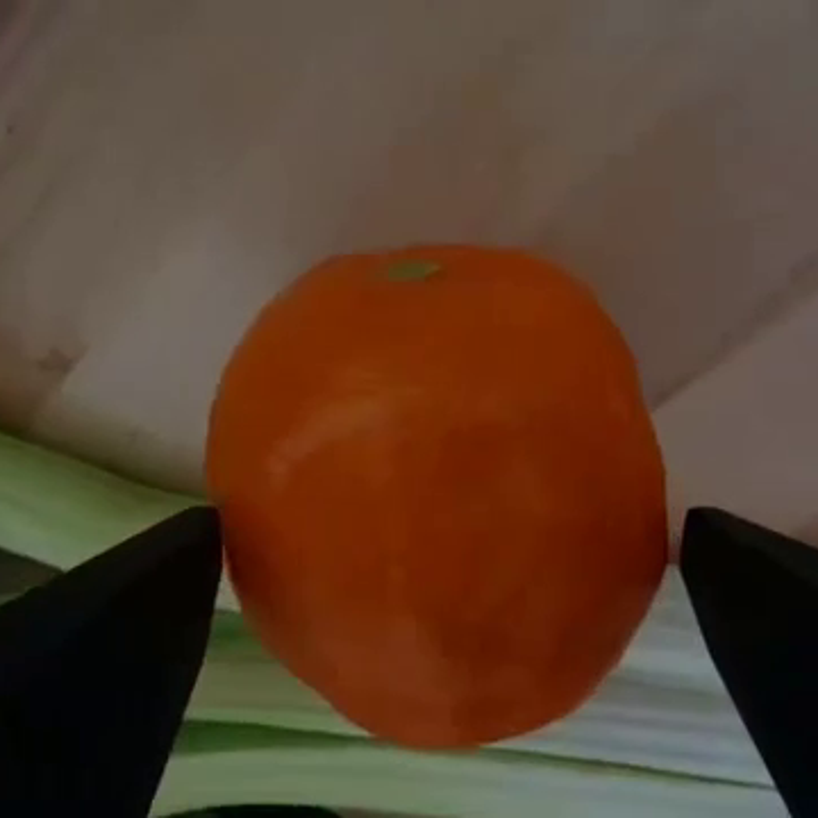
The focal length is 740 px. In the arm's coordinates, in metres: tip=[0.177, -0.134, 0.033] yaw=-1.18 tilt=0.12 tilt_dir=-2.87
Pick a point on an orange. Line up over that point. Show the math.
Orange: pixel (435, 491)
Going straight down, the gripper lands at: (461, 544)
Offset right in the image: about -0.005 m
Offset up in the image: about 0.017 m
Image right, in the arm's axes = (cos(yaw), sin(yaw)) = (cos(-1.18), sin(-1.18)) = (0.381, -0.925)
Image up, in the arm's axes = (-sin(yaw), cos(yaw)) = (0.925, 0.381)
Move = offset right * image right + offset up * image up = -0.005 * (0.381, -0.925) + 0.017 * (0.925, 0.381) = (0.014, 0.011) m
Goal = tip + move = (0.177, -0.134) + (0.014, 0.011) = (0.191, -0.123) m
Length of the move = sqrt(0.014^2 + 0.011^2) = 0.018 m
Lined up already (within 0.02 m)? 0.018 < 0.02, so yes
